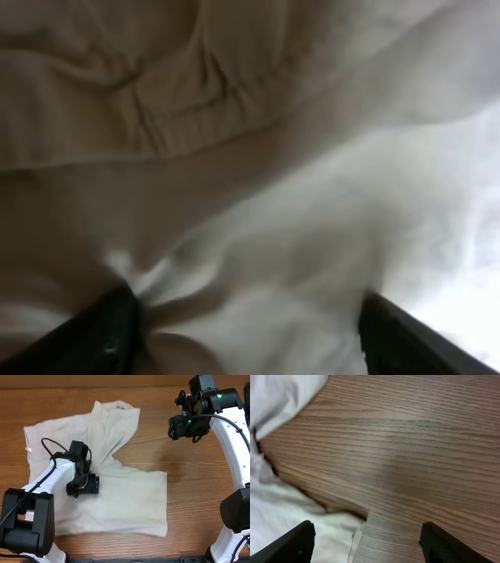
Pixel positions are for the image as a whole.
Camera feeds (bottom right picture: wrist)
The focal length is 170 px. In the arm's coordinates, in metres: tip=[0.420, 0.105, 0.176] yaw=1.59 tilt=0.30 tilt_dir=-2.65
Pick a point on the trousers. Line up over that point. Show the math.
Trousers: at (342, 526)
Spot straight below the gripper: (384, 472)
Error right in the picture: about -0.072 m
Error up in the picture: about -0.101 m
Picture right, in the arm's axes = (cos(yaw), sin(yaw)) = (cos(1.59), sin(1.59)) = (-0.019, 1.000)
Picture up, in the arm's axes = (-sin(yaw), cos(yaw)) = (-1.000, -0.019)
Move = error right * picture right + error up * picture up = -0.072 * (-0.019, 1.000) + (-0.101) * (-1.000, -0.019) = (0.102, -0.070) m
Goal = tip + move = (0.420, 0.105) + (0.102, -0.070) = (0.522, 0.035) m
Length of the move = sqrt(0.102^2 + (-0.070)^2) = 0.124 m
Lined up already (within 0.02 m)? 0.124 >= 0.02, so no
